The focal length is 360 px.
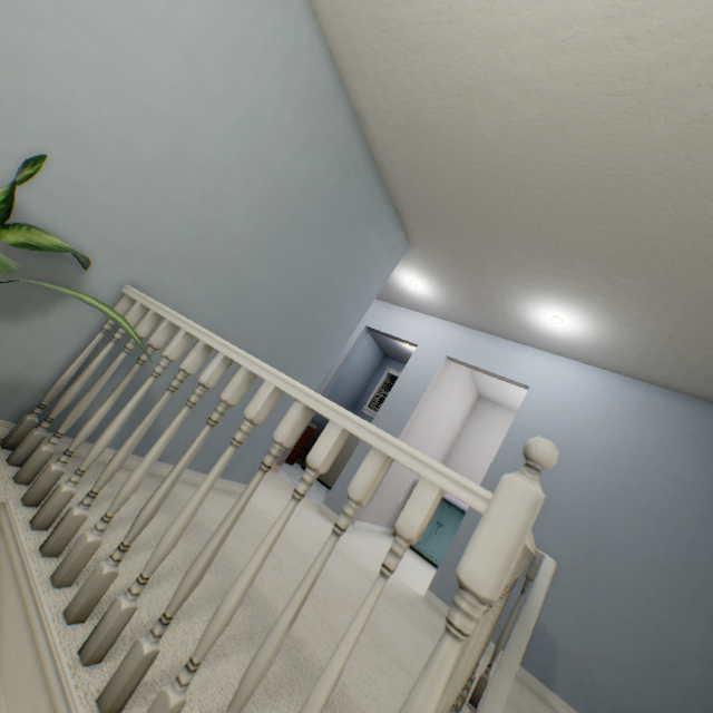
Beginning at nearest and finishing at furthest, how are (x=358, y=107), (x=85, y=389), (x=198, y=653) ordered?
(x=198, y=653)
(x=85, y=389)
(x=358, y=107)

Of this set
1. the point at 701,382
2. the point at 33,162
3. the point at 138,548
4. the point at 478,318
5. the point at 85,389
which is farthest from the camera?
the point at 478,318

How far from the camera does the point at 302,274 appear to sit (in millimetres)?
2404

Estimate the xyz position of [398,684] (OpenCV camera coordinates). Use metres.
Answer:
(0.18, 1.41, 1.54)

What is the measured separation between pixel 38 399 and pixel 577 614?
3.55m

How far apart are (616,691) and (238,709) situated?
9.68ft

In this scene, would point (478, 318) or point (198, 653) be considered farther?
point (478, 318)

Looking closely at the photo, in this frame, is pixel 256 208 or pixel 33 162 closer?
pixel 33 162

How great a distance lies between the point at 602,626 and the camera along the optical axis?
2482 mm

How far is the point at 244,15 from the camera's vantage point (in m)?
1.63

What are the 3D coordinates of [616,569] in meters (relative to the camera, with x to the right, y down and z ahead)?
(1.89, 1.55, 2.59)

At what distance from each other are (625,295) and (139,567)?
9.80 feet

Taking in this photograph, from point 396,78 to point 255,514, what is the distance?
280 centimetres

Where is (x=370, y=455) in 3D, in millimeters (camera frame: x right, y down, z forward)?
(30, 215, 776)

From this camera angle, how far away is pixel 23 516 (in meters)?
1.15

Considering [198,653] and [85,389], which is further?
[85,389]

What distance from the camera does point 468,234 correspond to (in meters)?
2.67

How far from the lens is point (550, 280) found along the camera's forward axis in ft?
8.55

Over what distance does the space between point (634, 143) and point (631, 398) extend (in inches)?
88.7

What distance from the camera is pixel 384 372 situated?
6.80 metres

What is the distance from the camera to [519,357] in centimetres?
360

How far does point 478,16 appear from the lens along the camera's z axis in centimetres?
149

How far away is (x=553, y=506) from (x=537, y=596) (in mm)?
1528
